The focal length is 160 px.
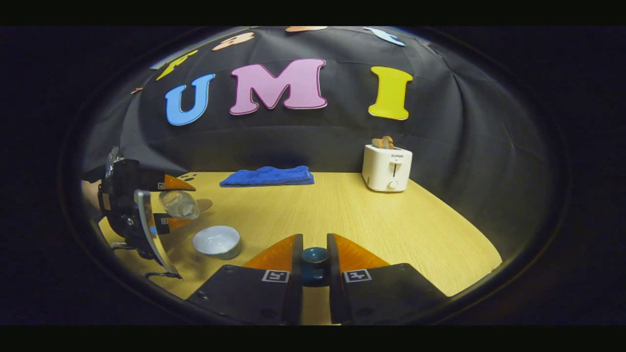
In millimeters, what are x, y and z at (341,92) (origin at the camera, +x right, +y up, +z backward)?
(106, 381, -509)

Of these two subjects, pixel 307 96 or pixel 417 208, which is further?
pixel 307 96

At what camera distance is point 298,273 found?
77mm

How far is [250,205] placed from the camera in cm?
42.4

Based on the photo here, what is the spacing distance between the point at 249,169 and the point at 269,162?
114mm

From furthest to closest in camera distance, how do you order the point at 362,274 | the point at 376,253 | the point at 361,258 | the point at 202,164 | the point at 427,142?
the point at 202,164 > the point at 427,142 > the point at 376,253 > the point at 361,258 > the point at 362,274

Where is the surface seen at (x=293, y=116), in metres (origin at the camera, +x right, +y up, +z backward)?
(-0.079, 0.281, -0.561)

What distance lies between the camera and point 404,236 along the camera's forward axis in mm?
261

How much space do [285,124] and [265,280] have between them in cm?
60.7

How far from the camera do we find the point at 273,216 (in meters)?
0.371

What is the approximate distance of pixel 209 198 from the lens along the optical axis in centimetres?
44.7

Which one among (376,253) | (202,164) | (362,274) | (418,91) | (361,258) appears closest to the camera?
(362,274)

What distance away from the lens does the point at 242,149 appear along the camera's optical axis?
63.3 centimetres

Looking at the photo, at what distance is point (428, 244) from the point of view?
8.80 inches

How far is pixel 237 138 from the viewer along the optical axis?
1.984 feet

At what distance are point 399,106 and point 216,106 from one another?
778 millimetres

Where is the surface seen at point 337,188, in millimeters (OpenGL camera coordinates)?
(81, -32, -530)

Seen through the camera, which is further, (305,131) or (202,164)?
(202,164)

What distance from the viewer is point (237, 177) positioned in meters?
0.601

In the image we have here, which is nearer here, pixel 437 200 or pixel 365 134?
pixel 437 200

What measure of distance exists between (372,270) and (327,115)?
594 mm

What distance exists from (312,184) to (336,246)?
46.5cm

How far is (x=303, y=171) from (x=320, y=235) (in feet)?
1.274
